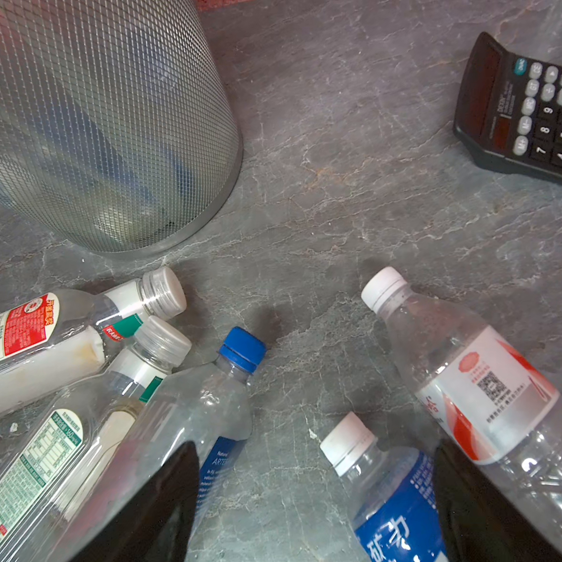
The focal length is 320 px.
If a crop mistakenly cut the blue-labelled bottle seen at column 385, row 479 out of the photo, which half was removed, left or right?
Right

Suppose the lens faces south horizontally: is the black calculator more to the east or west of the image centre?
West

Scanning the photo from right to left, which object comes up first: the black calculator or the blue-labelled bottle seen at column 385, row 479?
The black calculator

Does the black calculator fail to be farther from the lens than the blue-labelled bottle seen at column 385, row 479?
No

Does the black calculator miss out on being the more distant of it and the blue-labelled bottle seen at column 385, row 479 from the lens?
No

